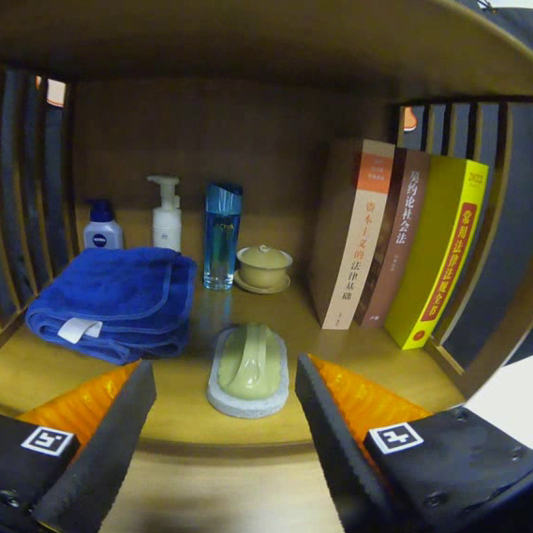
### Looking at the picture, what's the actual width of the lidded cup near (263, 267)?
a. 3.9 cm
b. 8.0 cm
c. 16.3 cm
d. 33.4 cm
b

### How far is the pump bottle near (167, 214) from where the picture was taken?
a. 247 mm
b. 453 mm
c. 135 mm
b

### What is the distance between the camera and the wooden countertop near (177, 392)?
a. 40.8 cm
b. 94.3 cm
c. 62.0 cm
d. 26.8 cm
d

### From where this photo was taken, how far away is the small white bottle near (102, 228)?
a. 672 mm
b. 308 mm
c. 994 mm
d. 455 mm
d

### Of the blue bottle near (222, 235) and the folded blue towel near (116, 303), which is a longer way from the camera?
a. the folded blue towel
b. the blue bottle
b

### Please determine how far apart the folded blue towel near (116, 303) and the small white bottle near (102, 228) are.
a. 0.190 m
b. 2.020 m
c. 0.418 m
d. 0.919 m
a

